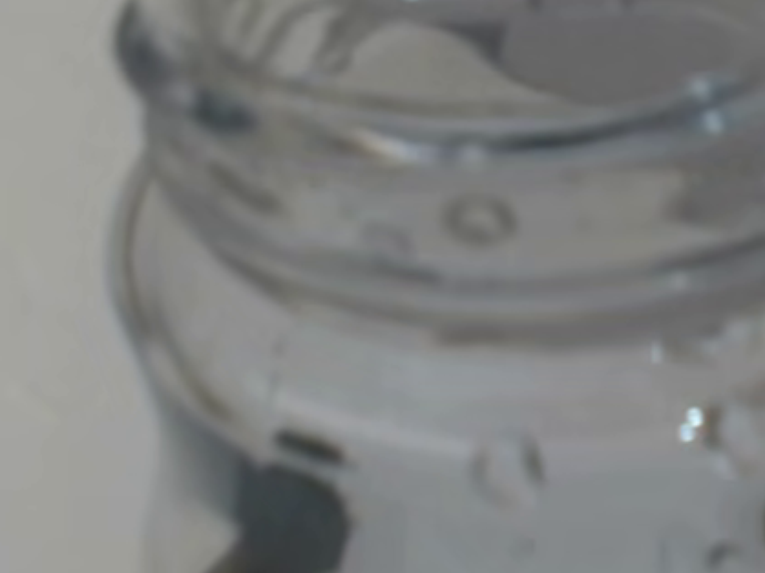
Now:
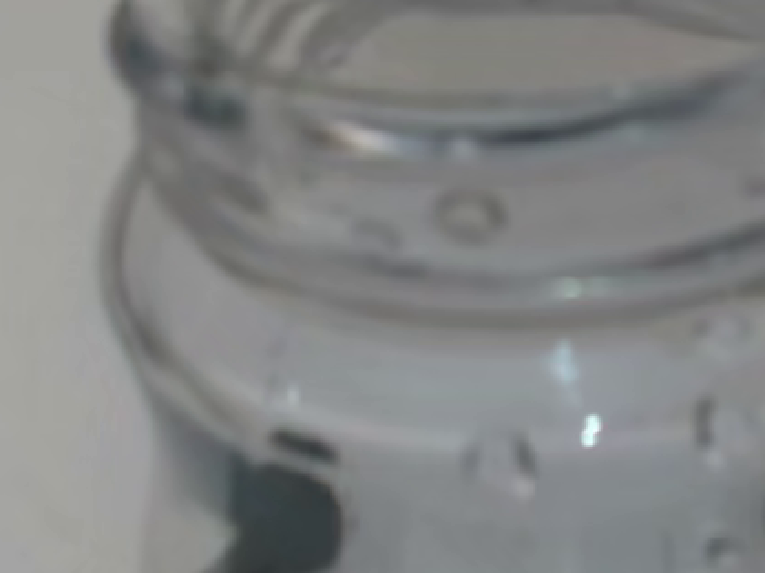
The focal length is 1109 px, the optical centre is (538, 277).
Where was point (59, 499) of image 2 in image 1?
[63, 490]
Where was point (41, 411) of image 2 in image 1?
[57, 405]
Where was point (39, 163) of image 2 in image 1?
[85, 158]
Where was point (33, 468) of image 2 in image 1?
[45, 457]
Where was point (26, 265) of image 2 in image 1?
[62, 260]
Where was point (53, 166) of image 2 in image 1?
[97, 165]
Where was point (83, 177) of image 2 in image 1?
[121, 181]
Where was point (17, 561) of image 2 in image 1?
[21, 540]
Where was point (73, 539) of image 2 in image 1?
[70, 529]
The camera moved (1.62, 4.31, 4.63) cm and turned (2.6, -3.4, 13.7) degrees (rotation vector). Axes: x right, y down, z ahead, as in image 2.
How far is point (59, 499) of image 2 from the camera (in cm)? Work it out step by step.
Same point in image 1: (63, 490)
Lens distortion: small
Corrected for the turn = (63, 490) rotated by (-2.6, 3.4, -13.7) degrees = (202, 635)
Shift in x = 202 - 59 = 143 px
Pixels from centre = 202 - 538 = -336 px
Depth = (focal length · move right - pixels from centre · move ahead) / shift = (1109 · 1.62 - (-336) · 4.63) / 143 = (1796.58 - (-1555.68)) / 143 = 3352.26 / 143 = 23.4 cm
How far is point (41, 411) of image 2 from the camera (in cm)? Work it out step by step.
Same point in image 1: (57, 405)
Lens distortion: small
Corrected for the turn = (57, 405) rotated by (-2.6, 3.4, -13.7) degrees = (178, 554)
Shift in y = 554 - 411 = 143 px
Pixels from centre = 554 - 277 = 277 px
Depth = (focal length · move down - pixels from centre · move ahead) / shift = (1109 · 4.31 - 277 · 4.63) / 143 = (4779.79 - 1282.51) / 143 = 3497.28 / 143 = 24.5 cm
